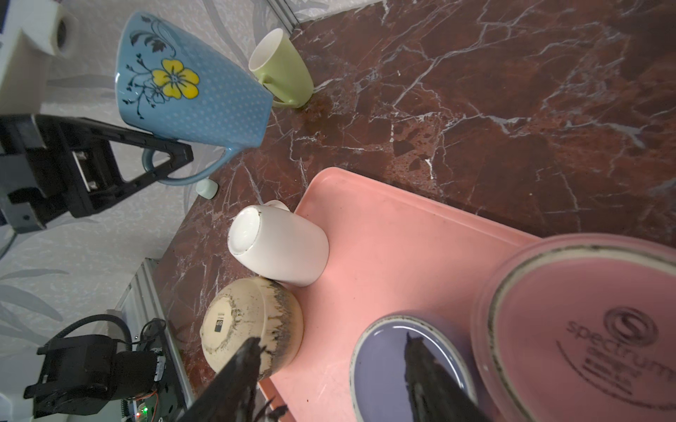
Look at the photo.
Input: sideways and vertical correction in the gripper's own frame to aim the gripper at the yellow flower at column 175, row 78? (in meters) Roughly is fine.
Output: 0.11 m left / 0.09 m up
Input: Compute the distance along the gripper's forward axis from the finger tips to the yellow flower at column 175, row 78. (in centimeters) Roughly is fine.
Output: 13 cm
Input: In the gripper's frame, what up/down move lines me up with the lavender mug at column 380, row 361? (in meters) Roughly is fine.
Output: 0.06 m down
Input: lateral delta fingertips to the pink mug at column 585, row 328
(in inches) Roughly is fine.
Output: 4 in right
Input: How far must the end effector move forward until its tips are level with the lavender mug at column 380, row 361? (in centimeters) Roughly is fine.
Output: 3 cm
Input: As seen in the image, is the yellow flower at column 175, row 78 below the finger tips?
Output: No
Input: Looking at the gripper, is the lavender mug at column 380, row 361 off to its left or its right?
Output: Right
